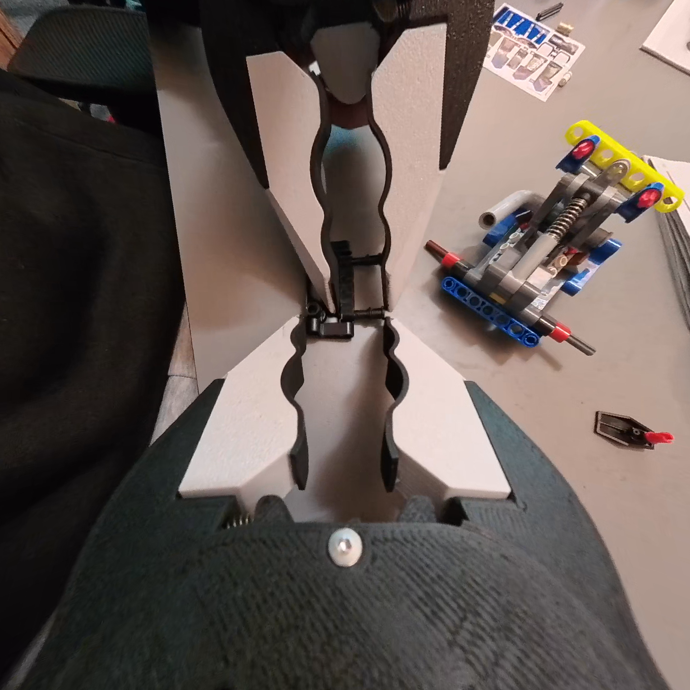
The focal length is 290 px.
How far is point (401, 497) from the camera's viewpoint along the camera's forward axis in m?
0.135

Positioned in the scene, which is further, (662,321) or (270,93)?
(662,321)

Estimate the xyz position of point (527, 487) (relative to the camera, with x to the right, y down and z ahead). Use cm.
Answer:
(3.9, 3.1, 6.3)

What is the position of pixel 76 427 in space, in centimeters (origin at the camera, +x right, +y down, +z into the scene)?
(-12.6, 3.9, 13.5)

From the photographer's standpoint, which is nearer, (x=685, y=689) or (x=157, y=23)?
(x=685, y=689)

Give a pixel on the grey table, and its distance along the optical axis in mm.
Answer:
(553, 410), 152 mm

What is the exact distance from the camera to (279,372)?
9.4cm

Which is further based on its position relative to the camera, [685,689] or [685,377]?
[685,377]

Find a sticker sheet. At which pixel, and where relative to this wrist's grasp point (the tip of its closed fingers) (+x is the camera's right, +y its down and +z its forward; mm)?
[530, 52], offset (148, -220, 79)

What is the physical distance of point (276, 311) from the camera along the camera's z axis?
0.511 ft

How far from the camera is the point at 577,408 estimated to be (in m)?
0.153

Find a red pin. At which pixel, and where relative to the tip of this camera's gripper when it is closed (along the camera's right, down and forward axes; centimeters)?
(658, 437), offset (15.3, 5.9, -1.2)

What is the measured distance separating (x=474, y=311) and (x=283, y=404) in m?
0.128

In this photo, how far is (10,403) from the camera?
4.71 inches

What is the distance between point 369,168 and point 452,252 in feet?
0.268

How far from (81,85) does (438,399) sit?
1.226 ft

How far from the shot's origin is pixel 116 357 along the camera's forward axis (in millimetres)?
152

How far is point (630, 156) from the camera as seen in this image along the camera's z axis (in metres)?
0.122

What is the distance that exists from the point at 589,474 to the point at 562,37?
13.39 inches

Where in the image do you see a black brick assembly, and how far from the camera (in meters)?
[345,295], 0.156 meters

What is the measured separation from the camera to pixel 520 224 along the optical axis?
0.157 metres
